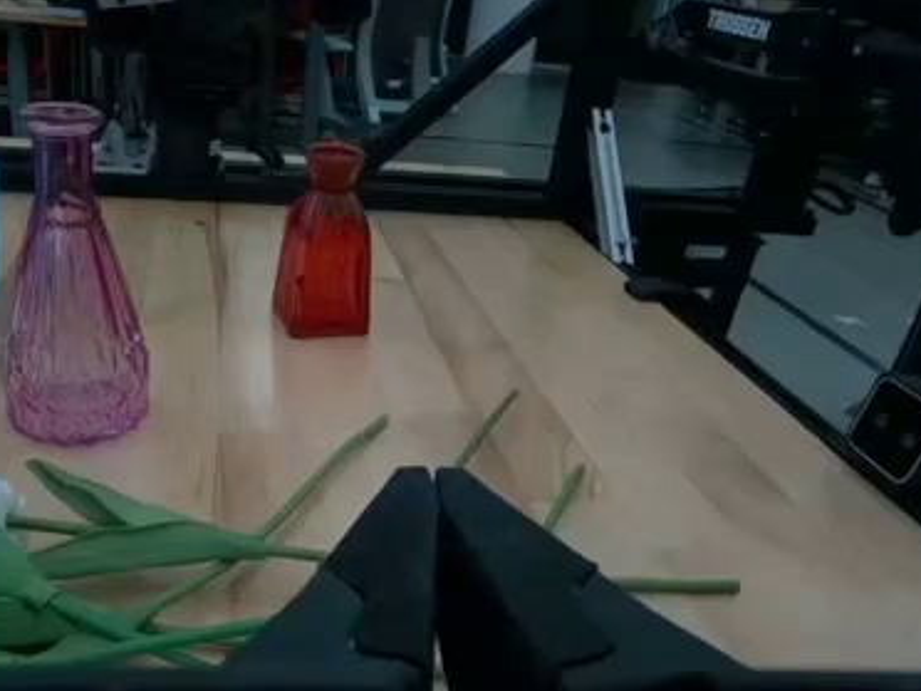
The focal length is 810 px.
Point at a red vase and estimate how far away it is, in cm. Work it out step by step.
Position in the image: (323, 273)
Edge pixels: (321, 144), (321, 335)
Apparent size = 335 − 144 = 191 px
Actual size ≈ 11.3 cm
Distance = focal length × actual size ÷ apparent size = 810 × 11.3 ÷ 191 = 47.9 cm
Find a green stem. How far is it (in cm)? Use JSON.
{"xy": [471, 449], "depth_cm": 40.7}
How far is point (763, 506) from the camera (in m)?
0.393
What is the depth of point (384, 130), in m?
0.719
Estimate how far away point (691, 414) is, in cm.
46.7
